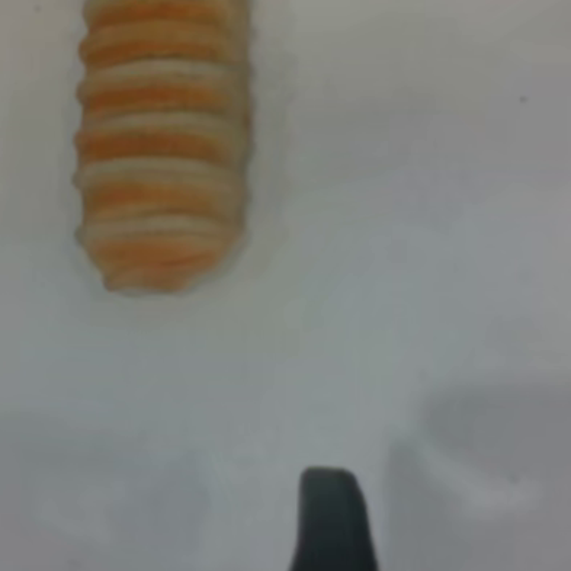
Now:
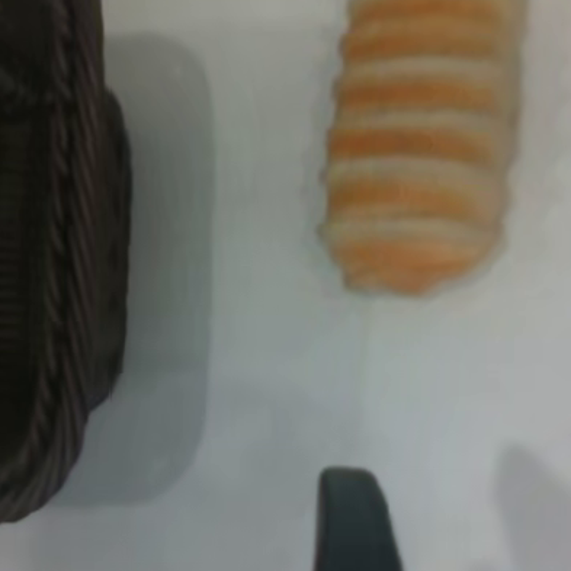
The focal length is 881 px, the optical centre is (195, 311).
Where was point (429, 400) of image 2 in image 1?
[195, 389]
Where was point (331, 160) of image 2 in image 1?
[82, 164]
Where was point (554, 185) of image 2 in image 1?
[289, 177]
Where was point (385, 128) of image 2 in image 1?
[128, 130]
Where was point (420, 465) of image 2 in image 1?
[192, 452]
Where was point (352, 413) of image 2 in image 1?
[125, 410]
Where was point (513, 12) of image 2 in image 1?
[237, 16]
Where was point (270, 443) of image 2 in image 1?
[48, 450]
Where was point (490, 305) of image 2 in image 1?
[243, 294]
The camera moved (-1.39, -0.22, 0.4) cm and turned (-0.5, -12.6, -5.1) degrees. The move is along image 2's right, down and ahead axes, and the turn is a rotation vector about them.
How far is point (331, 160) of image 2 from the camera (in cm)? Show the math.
Same point in image 1: (82, 164)
Lens distortion: small
Without the rotation = (82, 164) rotated by (0.5, 12.6, 5.1) degrees = (290, 156)
Parallax in x = 290 - 331 = -41 px
Pixels from centre = 290 - 195 = 95 px
Depth = (focal length * move right - pixels from centre * move ahead) / parallax = (881 * (-1.39) - 95 * 0.4) / (-41) = (-1224.59 - 38) / (-41) = -1262.59 / (-41) = 30.8 cm
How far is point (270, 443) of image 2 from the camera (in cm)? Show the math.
Same point in image 1: (48, 450)
Lens distortion: small
Without the rotation = (48, 450) rotated by (0.5, 12.6, 5.1) degrees = (232, 435)
Parallax in x = 232 - 270 = -38 px
Pixels from centre = 232 - 195 = 37 px
Depth = (focal length * move right - pixels from centre * move ahead) / parallax = (881 * (-1.39) - 37 * 0.4) / (-38) = (-1224.59 - 14.8) / (-38) = -1239.39 / (-38) = 32.6 cm
